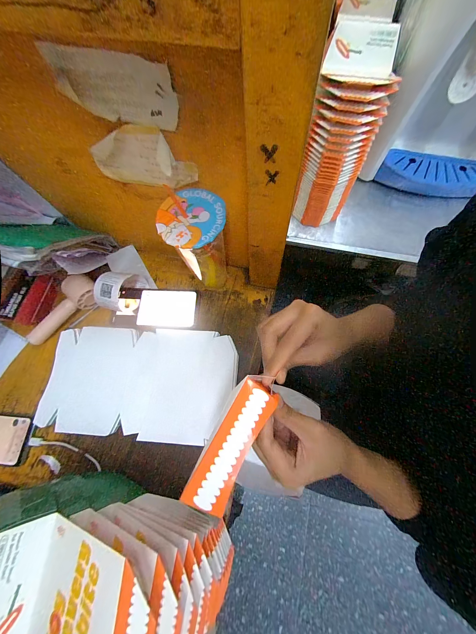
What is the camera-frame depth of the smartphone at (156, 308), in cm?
44.5
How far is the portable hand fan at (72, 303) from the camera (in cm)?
43.9
